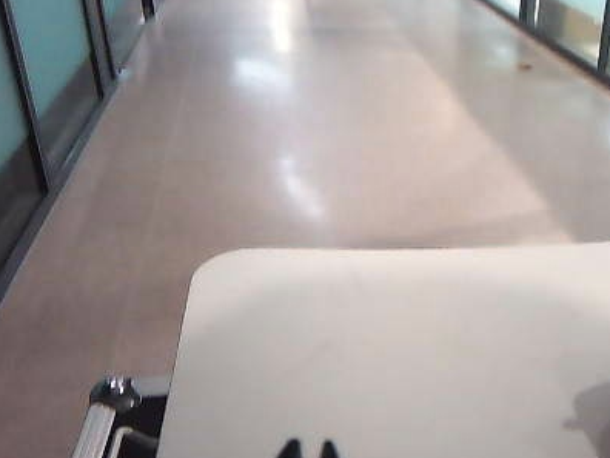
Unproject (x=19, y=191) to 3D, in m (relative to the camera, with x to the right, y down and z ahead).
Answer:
(-0.843, -0.114, 2.181)

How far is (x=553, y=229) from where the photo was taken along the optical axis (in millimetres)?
2036

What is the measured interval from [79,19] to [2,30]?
34.52 inches

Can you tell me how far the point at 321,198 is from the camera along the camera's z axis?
230.0 cm

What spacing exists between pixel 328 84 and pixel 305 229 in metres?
1.405

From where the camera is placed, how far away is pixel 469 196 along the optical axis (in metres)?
2.250

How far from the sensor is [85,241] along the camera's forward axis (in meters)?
2.147

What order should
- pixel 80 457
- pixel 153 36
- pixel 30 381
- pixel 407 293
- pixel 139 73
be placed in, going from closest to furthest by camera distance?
pixel 407 293, pixel 80 457, pixel 30 381, pixel 139 73, pixel 153 36

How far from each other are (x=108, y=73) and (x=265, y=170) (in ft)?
3.813

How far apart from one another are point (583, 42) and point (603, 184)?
1425 mm

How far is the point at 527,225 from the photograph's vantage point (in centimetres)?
206.4

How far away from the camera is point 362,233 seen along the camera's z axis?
6.825ft

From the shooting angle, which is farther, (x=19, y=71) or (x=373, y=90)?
(x=373, y=90)

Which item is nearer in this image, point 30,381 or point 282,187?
point 30,381

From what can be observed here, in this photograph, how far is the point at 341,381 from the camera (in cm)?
48.3

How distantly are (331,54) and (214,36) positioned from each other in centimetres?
82.5

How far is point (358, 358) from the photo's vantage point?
0.502 metres

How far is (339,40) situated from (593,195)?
218.7cm

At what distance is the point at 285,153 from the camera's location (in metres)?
2.638

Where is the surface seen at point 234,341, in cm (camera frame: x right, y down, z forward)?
(-5.1, 8.2, 52.9)

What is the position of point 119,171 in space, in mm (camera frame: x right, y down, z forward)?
(-659, -206, 2575)

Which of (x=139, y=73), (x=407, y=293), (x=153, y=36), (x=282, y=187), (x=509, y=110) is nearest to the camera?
(x=407, y=293)

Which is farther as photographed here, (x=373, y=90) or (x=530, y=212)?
(x=373, y=90)
